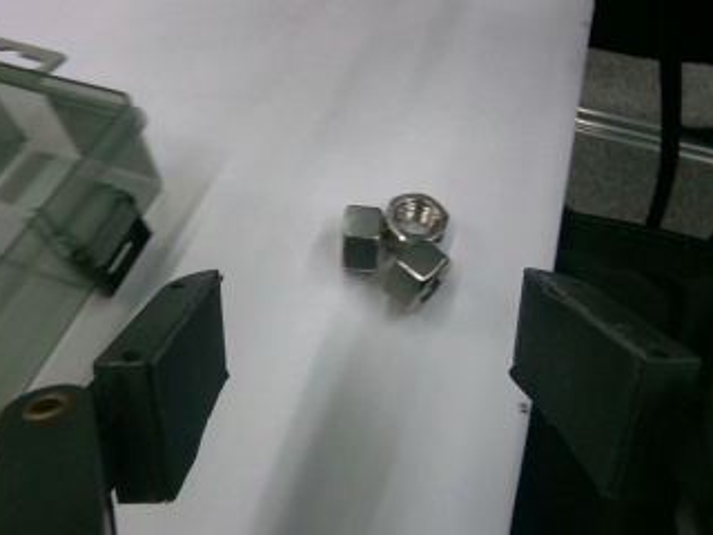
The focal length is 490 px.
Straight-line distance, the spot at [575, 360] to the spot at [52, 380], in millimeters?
144

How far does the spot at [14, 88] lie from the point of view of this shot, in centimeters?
15.9

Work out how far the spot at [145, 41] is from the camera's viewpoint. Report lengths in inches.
9.0

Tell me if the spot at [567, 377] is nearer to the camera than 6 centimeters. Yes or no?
No.

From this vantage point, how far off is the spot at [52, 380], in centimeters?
14.3

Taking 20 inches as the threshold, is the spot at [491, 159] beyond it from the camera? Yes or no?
No.

